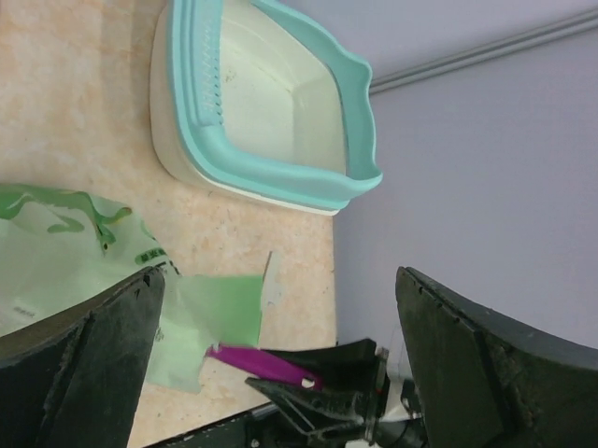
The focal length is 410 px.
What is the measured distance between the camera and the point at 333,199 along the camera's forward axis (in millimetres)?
756

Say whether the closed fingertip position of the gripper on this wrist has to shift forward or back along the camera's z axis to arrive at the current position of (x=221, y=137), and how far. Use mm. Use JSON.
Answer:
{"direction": "forward", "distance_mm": 357}

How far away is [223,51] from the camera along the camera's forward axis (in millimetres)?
716

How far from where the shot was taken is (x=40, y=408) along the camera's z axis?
0.07 m

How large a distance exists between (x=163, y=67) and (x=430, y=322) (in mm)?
522

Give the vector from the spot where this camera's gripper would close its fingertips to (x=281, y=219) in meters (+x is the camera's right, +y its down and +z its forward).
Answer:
(-0.029, -0.028, 0.677)

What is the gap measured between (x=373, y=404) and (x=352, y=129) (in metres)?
0.64

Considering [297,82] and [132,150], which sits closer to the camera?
[132,150]

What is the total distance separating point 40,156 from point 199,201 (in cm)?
24.3

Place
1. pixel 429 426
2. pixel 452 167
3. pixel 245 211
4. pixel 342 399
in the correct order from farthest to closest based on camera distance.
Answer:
pixel 452 167 → pixel 245 211 → pixel 342 399 → pixel 429 426

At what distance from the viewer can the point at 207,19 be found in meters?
0.54

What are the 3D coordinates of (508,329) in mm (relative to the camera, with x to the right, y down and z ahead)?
(46, 23, 90)

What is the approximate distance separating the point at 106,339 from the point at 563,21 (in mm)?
1055

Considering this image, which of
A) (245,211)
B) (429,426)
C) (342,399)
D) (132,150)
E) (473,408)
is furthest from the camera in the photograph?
(245,211)

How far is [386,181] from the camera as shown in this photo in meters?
1.02

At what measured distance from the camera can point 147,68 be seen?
1.891ft

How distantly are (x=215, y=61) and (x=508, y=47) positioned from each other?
69.5cm

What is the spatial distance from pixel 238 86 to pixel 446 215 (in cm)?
53.6

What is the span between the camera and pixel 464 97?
36.85 inches

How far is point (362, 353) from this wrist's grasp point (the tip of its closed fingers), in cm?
23.7

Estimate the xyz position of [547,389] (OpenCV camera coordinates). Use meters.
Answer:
(0.040, 0.027, 0.067)

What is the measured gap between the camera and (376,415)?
1.084 feet

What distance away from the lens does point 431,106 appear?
977mm

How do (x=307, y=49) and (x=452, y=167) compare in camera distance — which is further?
(x=452, y=167)

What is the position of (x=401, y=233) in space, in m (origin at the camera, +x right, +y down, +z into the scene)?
(0.244, 0.023, 0.980)

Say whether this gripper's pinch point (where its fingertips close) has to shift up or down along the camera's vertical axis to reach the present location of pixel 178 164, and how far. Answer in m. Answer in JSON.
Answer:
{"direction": "up", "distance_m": 0.101}
